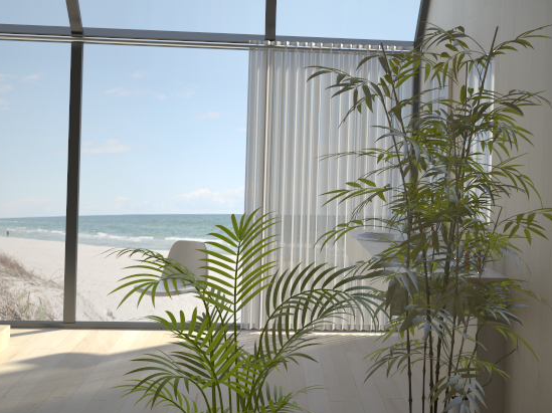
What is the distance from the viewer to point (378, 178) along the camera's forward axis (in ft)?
21.1

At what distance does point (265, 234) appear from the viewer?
6481 millimetres

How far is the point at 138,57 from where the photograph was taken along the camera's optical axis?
54.4 feet

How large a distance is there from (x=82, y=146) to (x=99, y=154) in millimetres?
316

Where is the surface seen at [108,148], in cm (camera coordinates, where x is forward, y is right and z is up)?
(1658, -305, 108)

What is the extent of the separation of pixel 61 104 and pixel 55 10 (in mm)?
1675

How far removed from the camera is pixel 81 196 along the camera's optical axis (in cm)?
1655

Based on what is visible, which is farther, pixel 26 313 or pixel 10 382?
pixel 26 313

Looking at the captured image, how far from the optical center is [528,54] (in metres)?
3.68

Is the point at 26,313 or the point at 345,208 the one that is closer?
the point at 345,208

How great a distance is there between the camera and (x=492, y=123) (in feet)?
8.85

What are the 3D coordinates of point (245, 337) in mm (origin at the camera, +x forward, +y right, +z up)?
(6357, -206, -914)

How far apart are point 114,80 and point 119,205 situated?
2.29 m

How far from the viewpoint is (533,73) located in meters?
3.60

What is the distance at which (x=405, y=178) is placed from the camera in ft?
21.1

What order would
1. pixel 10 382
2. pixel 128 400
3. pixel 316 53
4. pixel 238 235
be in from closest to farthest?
pixel 238 235, pixel 128 400, pixel 10 382, pixel 316 53

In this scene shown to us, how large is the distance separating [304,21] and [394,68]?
14.3 meters

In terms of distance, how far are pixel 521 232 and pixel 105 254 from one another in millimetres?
13628

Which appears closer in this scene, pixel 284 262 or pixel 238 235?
pixel 238 235

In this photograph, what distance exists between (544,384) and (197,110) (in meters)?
13.8

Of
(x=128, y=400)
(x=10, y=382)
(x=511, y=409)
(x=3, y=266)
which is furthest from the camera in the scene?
(x=3, y=266)

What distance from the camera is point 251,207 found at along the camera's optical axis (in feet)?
21.0

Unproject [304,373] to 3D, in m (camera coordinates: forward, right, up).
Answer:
(5.35, 0.17, -0.99)
